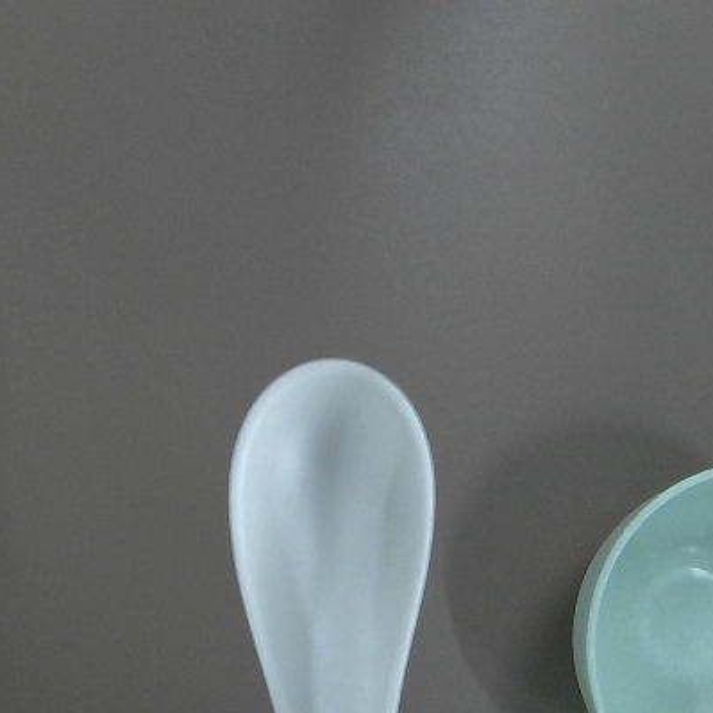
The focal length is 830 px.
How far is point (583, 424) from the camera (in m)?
0.352
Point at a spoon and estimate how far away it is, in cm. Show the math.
Location: (331, 465)
Edges: (245, 608), (417, 608)
Span in pixels = 417 − 245 = 172 px
True span ≈ 4.3 cm
Distance from the camera = focal length × true span / span in pixels = 830 × 4.3 / 172 = 20.8 cm
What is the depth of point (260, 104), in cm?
36.2
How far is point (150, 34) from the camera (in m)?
0.363
